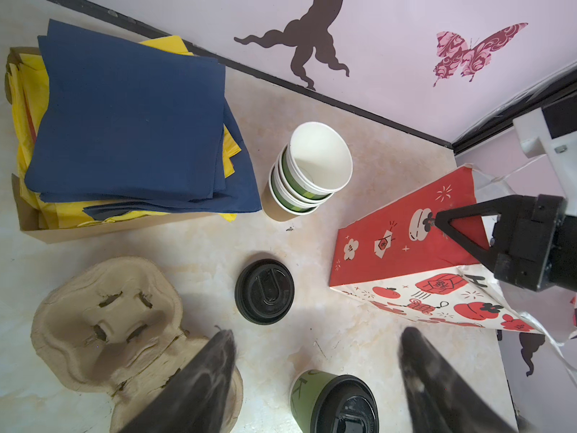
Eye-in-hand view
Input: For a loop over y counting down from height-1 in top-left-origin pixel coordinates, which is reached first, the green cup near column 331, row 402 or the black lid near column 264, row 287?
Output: The green cup
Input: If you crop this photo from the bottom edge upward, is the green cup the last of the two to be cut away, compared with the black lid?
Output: No
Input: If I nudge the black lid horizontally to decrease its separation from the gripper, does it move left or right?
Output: Right
